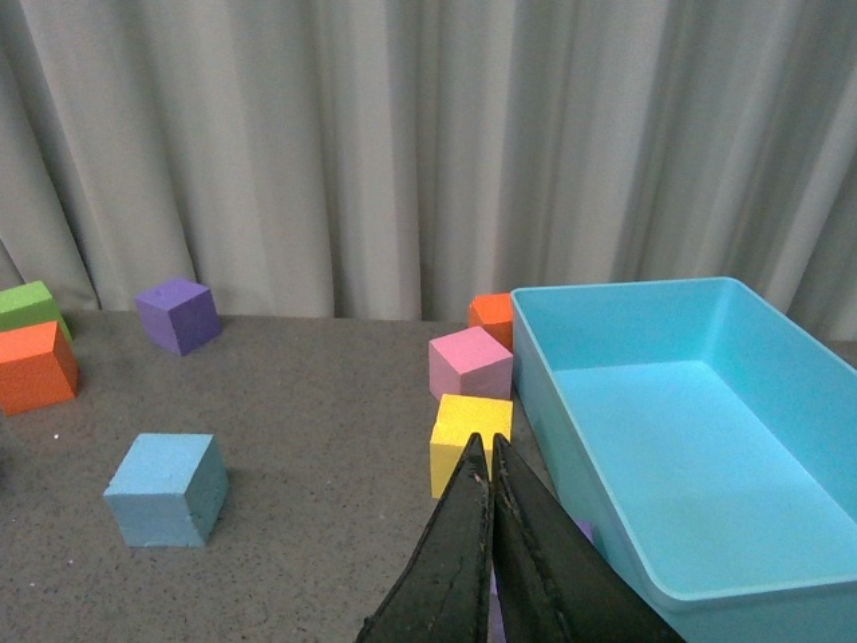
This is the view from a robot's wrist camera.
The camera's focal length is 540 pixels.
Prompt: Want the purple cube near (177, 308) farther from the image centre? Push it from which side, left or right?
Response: right

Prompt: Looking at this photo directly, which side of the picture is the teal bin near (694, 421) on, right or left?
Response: right

